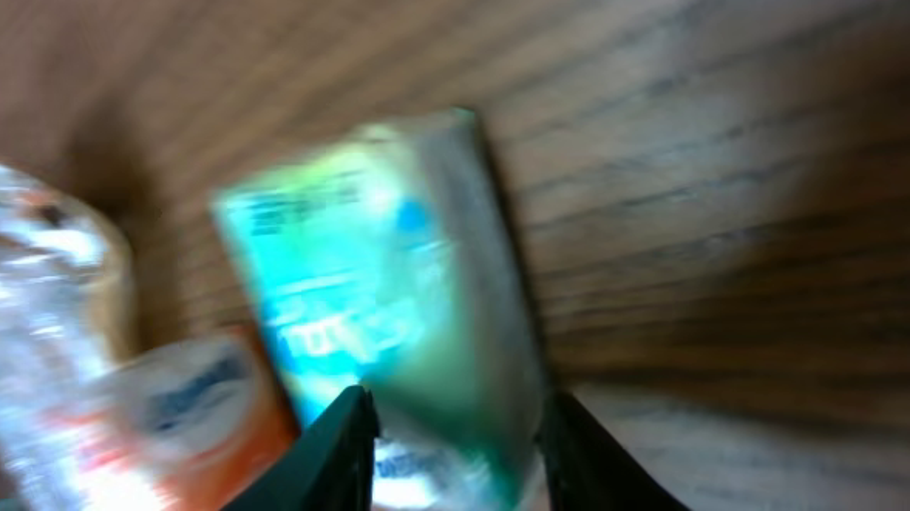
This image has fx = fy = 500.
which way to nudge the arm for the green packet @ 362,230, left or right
left
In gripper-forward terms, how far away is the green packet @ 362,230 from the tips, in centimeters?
0.6
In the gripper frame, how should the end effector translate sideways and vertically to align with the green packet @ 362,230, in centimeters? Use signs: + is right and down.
(-1.8, -3.5)
